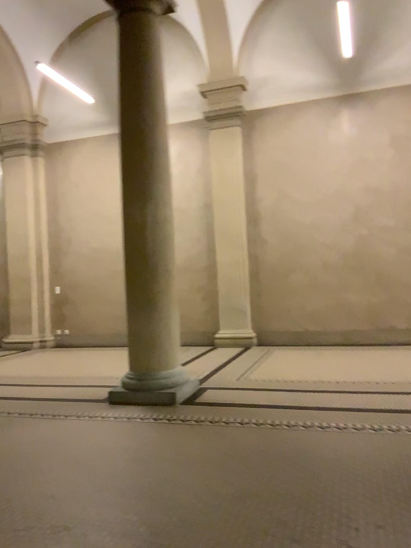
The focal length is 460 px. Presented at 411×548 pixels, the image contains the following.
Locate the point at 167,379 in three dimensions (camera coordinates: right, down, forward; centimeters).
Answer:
(-37, 109, 449)

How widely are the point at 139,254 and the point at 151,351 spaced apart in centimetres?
97

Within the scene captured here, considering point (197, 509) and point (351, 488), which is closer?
point (197, 509)

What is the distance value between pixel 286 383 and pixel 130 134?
3.00m

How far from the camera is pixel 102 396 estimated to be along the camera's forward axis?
4.56 metres

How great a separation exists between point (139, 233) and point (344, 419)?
2544 mm

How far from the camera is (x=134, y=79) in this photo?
4559 mm

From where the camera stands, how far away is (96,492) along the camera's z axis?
2510 millimetres

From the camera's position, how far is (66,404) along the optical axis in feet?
14.4

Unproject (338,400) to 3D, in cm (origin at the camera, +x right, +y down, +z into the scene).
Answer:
(123, 122, 420)

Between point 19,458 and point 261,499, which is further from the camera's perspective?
point 19,458

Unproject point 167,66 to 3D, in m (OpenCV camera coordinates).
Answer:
(-0.39, -2.12, 4.80)

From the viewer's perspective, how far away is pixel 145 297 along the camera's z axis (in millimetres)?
4531

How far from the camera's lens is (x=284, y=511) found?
7.32 ft

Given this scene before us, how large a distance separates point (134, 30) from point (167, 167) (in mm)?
1376

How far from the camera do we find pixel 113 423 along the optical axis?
12.4 feet

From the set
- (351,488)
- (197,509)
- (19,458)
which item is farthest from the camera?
(19,458)

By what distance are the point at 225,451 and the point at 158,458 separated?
0.44 meters

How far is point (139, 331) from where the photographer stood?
457cm

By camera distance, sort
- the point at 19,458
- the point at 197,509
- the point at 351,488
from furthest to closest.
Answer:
1. the point at 19,458
2. the point at 351,488
3. the point at 197,509

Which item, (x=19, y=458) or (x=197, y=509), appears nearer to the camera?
(x=197, y=509)

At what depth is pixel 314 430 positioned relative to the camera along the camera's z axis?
345cm

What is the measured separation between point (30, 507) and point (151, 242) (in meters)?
2.65
